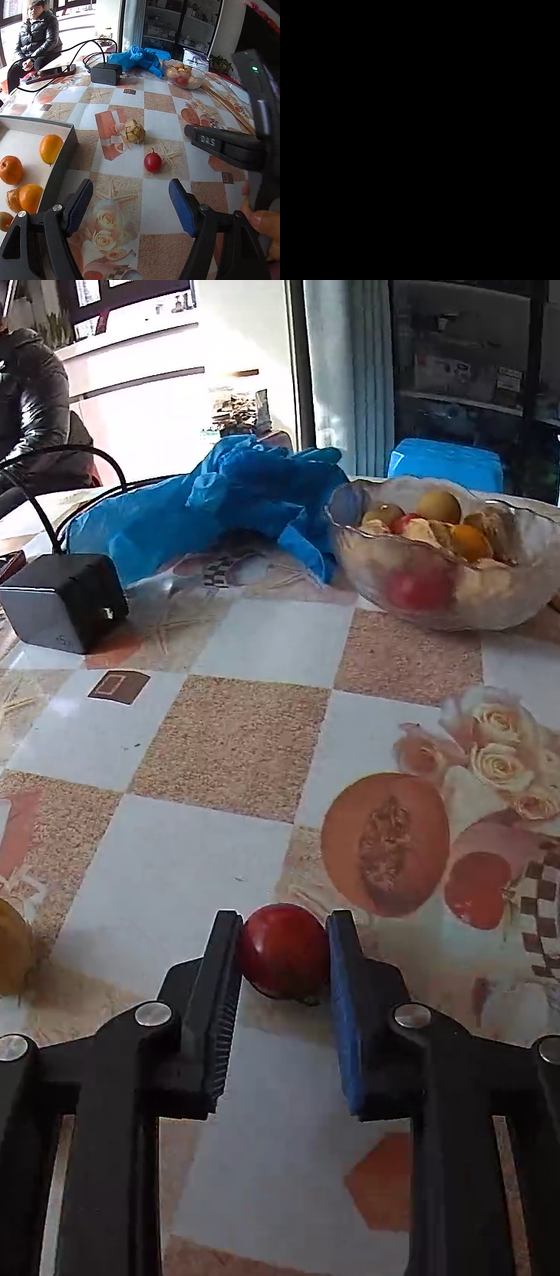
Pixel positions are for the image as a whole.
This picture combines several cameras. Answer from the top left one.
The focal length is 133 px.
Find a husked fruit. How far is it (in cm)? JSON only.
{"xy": [134, 131], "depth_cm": 17.1}
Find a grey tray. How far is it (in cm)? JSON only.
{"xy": [69, 138], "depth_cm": 14.9}
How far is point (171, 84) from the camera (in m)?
0.310
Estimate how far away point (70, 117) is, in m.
0.208
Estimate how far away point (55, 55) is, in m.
0.859
